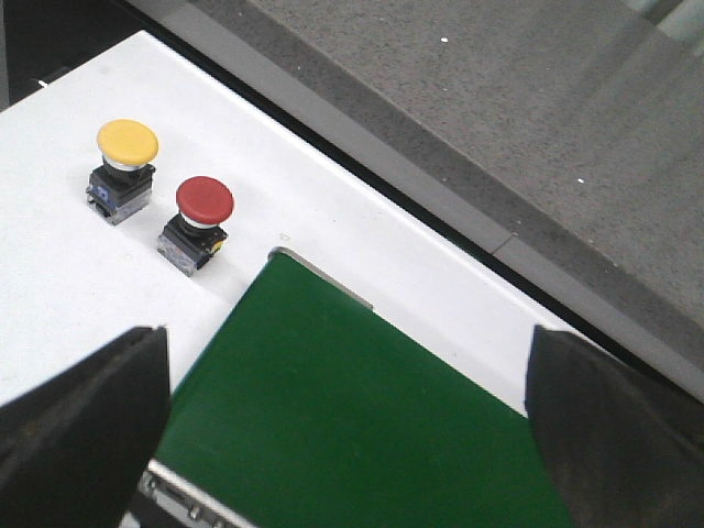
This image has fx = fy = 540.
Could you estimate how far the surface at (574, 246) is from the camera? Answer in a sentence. The surface at (574, 246) sits 19.3 in from the camera.
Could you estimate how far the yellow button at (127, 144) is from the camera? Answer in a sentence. The yellow button at (127, 144) sits 14.0 in from the camera.
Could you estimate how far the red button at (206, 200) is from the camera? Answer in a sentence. The red button at (206, 200) sits 14.2 in from the camera.
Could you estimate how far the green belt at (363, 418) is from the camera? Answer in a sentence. The green belt at (363, 418) sits 13.0 in from the camera.
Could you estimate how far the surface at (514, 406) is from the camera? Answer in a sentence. The surface at (514, 406) sits 18.5 in from the camera.
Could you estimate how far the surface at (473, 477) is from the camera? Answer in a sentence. The surface at (473, 477) sits 13.4 in from the camera.
